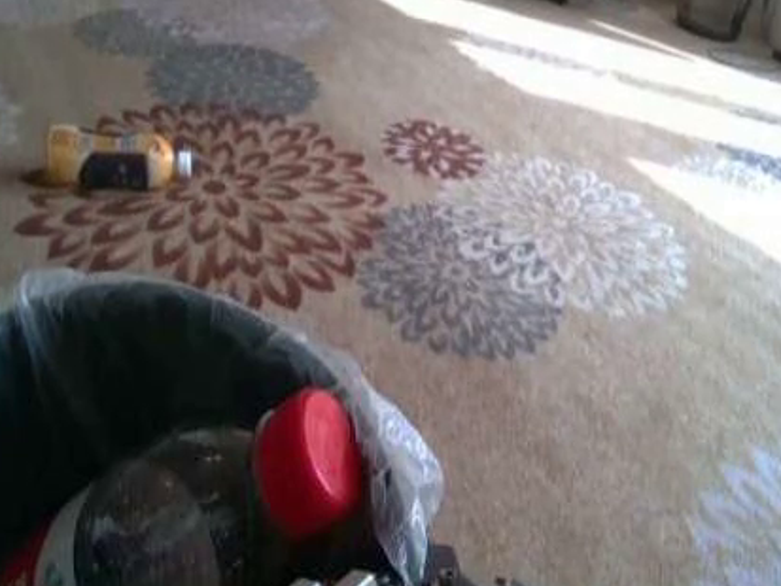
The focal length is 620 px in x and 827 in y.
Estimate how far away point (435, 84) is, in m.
1.44
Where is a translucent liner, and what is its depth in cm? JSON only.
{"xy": [40, 305], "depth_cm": 21.7}
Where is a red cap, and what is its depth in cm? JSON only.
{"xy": [309, 460], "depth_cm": 16.2}
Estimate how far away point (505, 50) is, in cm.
168.7
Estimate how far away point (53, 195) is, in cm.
93.3
